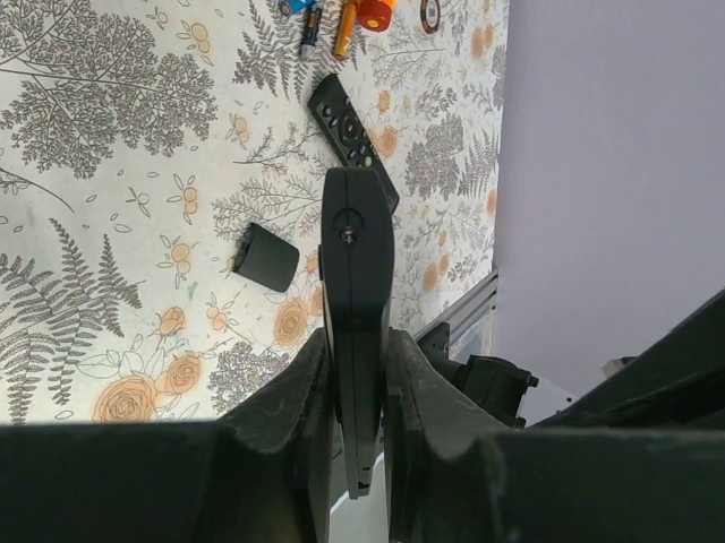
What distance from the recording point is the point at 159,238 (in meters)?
0.294

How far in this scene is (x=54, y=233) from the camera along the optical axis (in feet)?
0.804

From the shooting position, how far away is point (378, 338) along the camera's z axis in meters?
0.098

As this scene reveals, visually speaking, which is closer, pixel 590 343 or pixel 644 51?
pixel 644 51

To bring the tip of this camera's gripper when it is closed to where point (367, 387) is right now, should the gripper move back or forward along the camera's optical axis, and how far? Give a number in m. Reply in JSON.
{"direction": "back", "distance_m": 0.044}

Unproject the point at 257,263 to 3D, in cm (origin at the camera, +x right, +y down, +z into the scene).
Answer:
(-7.6, -0.6, 35.7)

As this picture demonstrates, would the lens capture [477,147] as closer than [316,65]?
No

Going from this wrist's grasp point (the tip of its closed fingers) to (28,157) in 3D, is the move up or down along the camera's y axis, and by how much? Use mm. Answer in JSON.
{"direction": "up", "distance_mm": 74}

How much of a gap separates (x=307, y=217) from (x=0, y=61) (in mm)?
225

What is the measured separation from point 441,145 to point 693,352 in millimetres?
463

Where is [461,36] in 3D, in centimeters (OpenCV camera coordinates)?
(11.9, -28.1, 58.0)

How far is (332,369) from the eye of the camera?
0.349 feet

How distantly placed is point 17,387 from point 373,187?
9.43 inches

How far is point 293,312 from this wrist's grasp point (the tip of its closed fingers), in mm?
268

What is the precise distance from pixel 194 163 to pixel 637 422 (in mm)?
272

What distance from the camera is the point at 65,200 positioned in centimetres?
24.6

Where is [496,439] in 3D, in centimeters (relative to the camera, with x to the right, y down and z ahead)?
(0.9, 1.2, 3.3)

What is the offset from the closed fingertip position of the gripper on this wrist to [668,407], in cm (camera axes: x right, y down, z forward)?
(10.2, 2.6, 1.1)

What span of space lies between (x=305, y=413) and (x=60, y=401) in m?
0.240

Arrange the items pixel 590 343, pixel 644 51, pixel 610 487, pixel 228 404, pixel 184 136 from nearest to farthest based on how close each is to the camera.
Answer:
pixel 610 487
pixel 184 136
pixel 228 404
pixel 644 51
pixel 590 343

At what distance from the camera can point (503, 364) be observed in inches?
20.61

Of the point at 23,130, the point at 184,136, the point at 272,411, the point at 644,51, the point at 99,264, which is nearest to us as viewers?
the point at 272,411

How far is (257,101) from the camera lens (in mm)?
338

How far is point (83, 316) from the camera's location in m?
0.264

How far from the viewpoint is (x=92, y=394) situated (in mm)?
276

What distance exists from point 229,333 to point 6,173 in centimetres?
17.2

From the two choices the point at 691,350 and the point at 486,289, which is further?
the point at 486,289
